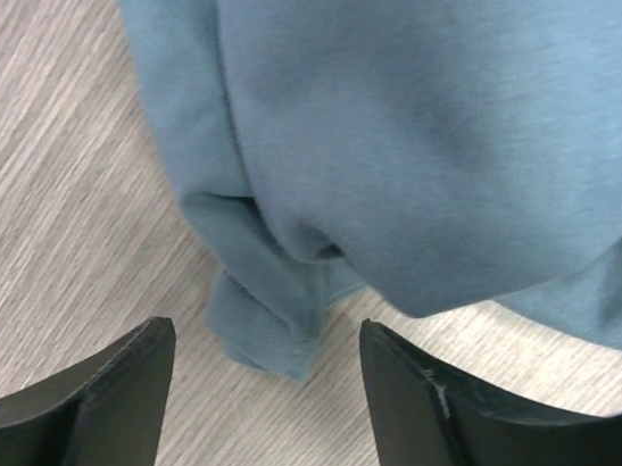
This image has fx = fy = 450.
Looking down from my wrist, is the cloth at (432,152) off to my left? no
